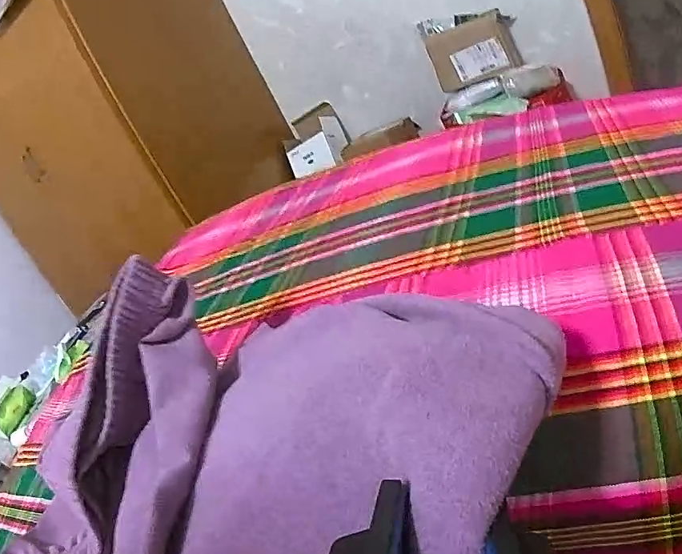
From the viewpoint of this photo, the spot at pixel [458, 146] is 49.3 centimeters away.
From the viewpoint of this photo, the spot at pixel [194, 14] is 123.6 centimeters away.
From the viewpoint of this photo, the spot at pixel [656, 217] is 25.5 centimeters away.
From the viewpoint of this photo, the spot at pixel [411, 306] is 20.4 centimeters away.
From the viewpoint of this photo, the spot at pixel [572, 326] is 21.8 centimeters away.
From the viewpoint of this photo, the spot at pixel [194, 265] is 59.5 centimeters away.
